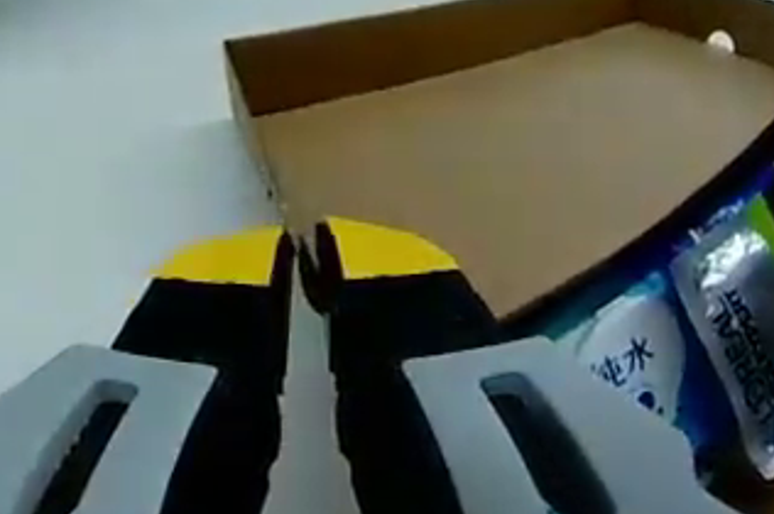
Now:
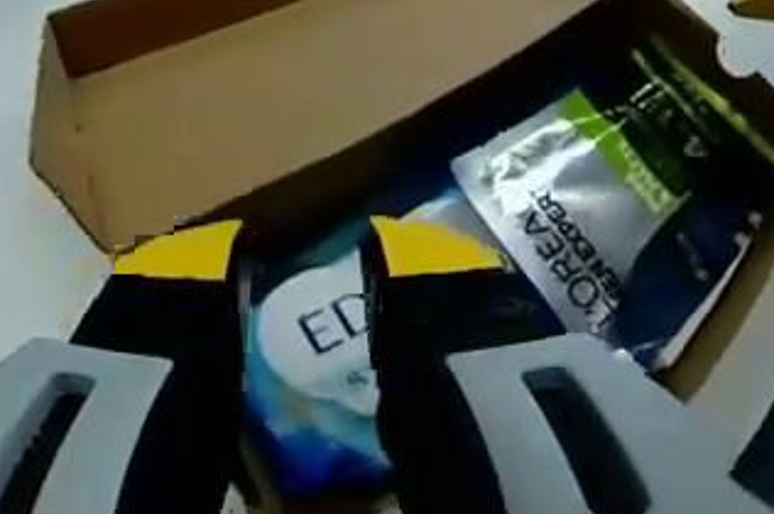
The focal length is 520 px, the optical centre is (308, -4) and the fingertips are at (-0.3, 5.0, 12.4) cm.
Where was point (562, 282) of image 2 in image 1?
[740, 383]
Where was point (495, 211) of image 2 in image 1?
[700, 313]
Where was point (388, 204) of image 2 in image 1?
[592, 297]
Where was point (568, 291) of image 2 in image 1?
[744, 391]
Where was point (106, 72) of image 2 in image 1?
[290, 113]
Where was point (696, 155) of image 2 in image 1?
out of view
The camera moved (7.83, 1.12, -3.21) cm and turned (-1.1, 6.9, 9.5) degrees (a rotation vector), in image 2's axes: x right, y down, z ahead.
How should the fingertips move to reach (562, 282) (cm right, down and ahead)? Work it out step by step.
Same point in image 1: (740, 383)
Lens distortion: too large to triangulate
Estimated depth ≈ 15.2 cm
Right of the camera ≈ 9.2 cm
Down from the camera ≈ 10.4 cm
Offset = (right, down, depth) − fingertips = (9.2, 10.4, 15.2) − (-0.3, 5.0, 12.4) = (9.5, 5.4, 2.8) cm
If I closed now, would that point be between the fingertips? no
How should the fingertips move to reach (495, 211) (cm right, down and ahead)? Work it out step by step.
Same point in image 1: (700, 313)
Lens distortion: too large to triangulate
Estimated depth ≈ 17.7 cm
Right of the camera ≈ 7.1 cm
Down from the camera ≈ 8.2 cm
Offset = (right, down, depth) − fingertips = (7.1, 8.2, 17.7) − (-0.3, 5.0, 12.4) = (7.4, 3.2, 5.3) cm
If I closed now, would that point be between the fingertips? no
